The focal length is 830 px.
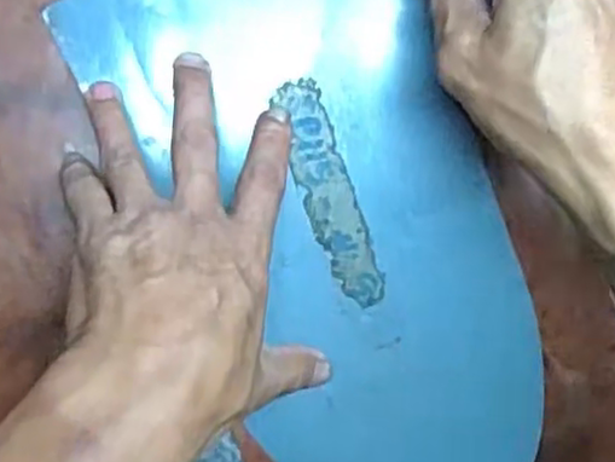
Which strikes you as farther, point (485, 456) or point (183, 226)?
point (485, 456)

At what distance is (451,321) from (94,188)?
7.03 inches

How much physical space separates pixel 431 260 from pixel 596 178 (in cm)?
12.0

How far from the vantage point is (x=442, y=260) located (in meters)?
0.398

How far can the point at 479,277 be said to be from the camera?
1.311ft

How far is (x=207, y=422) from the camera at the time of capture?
28.6cm

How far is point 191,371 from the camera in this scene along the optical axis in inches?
11.19

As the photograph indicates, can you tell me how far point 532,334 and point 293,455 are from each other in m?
0.130

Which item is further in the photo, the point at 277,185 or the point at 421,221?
the point at 421,221

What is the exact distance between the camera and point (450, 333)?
1.316 ft

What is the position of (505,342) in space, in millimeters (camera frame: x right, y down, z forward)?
(96, 54, 402)

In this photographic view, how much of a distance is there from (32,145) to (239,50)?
0.342ft

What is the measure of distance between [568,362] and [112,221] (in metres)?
0.230

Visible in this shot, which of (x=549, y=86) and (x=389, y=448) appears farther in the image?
(x=389, y=448)

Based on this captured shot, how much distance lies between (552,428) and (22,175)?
28.0 cm

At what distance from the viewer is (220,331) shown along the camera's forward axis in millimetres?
302

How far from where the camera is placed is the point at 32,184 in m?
0.379

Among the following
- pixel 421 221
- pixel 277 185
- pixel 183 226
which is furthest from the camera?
pixel 421 221

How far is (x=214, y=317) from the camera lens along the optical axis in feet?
0.995

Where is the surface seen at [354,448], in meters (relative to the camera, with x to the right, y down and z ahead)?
(0.023, 0.106, 0.402)

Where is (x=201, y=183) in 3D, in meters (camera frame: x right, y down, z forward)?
(-0.043, -0.019, 0.339)

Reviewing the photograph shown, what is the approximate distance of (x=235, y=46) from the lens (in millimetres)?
383

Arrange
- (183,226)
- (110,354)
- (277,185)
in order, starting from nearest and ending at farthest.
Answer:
(110,354) → (183,226) → (277,185)
